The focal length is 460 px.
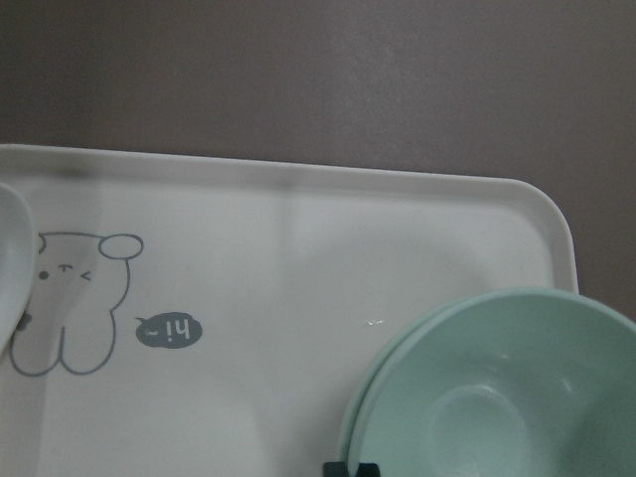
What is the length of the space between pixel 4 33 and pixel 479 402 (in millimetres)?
290

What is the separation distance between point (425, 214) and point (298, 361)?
0.103m

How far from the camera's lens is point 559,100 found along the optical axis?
288 mm

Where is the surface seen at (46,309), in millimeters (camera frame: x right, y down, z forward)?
(-121, 30, 205)

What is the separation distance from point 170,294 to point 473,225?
163mm

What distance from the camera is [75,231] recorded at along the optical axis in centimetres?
21.4

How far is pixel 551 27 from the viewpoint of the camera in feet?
0.980

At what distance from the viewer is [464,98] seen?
274 millimetres

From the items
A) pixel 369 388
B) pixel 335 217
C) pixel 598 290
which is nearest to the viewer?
pixel 369 388

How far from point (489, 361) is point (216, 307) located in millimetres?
126

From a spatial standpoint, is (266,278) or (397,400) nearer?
(397,400)

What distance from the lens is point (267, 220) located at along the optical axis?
234 mm

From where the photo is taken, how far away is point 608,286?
0.267m

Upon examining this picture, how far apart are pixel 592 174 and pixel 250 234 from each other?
0.211m

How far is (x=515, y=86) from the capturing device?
283 millimetres

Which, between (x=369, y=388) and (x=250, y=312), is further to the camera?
(x=250, y=312)

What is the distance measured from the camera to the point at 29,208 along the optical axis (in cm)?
19.6

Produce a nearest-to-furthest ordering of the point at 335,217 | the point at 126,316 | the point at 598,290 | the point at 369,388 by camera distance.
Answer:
the point at 369,388 < the point at 126,316 < the point at 335,217 < the point at 598,290

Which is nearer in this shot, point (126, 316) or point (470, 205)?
point (126, 316)

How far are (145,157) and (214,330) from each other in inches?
3.52

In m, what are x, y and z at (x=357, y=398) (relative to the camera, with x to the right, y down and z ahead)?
(0.016, 0.065, 0.191)

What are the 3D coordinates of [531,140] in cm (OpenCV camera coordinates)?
(12.8, -6.0, 27.7)

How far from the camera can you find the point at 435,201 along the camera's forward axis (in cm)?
25.3
